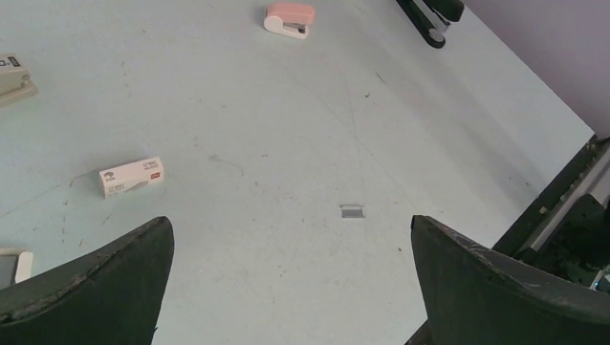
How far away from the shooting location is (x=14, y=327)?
0.064 metres

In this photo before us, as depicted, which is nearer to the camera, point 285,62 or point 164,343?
point 164,343

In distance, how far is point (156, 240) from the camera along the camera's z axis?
0.424 feet

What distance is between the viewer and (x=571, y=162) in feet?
2.141

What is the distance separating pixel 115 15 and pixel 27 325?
49.9cm

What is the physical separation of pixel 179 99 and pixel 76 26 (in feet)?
0.473

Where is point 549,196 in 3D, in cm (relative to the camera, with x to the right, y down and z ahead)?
(35.2, 3.5, 59.7)

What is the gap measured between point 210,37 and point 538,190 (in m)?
0.497

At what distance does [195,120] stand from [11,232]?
200mm

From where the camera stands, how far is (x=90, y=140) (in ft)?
1.299

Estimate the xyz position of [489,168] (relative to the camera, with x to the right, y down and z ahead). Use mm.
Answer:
(255, -5, 574)

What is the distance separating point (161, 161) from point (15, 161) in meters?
0.126

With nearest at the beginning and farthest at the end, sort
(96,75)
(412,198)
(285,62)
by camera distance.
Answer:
(96,75)
(412,198)
(285,62)

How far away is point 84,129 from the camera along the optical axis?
40.0 cm

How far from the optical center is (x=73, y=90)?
1.364 feet

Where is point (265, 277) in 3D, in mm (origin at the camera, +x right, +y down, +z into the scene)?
(-38, 100, 391)

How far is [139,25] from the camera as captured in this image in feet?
1.595

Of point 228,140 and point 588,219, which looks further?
point 588,219

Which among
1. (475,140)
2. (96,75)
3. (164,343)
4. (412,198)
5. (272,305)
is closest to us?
(164,343)

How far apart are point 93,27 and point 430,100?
452 millimetres

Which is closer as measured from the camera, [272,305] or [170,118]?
[272,305]

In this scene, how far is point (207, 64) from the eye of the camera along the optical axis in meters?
0.494

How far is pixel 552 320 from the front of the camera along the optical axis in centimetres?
6.9
